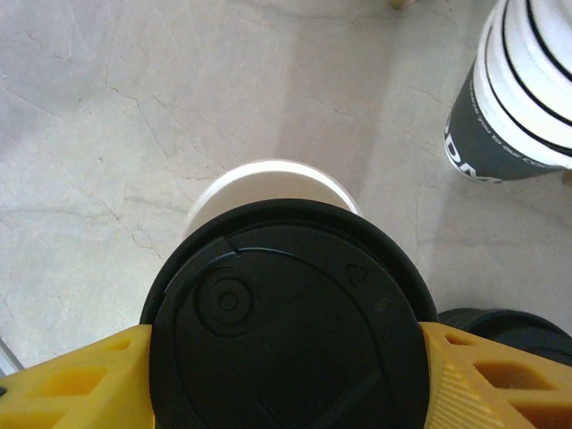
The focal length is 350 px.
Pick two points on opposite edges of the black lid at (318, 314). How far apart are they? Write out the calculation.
Actual size ≈ 8.1 cm
Opposite edges: (142, 314), (435, 314)
Size in pixels = 435 − 142 = 293 px
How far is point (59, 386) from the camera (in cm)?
7.0
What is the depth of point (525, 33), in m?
0.113
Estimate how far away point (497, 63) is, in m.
0.133
